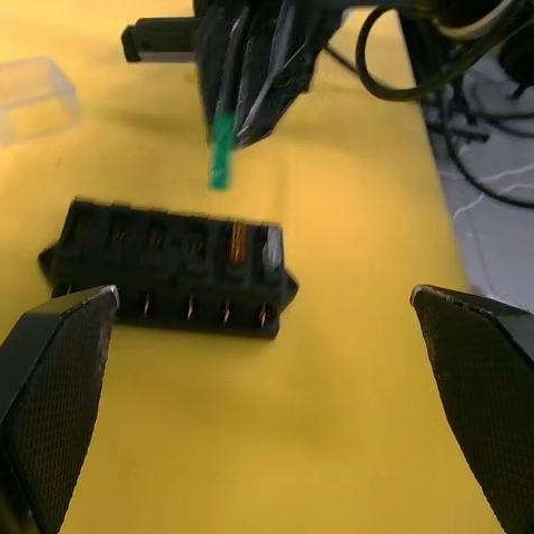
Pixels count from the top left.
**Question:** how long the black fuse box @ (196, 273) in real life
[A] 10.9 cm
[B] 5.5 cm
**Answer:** [A]

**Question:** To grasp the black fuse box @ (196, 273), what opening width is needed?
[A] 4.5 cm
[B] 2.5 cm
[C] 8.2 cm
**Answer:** [A]

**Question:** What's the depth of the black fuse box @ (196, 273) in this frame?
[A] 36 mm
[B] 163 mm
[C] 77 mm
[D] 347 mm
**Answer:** [B]

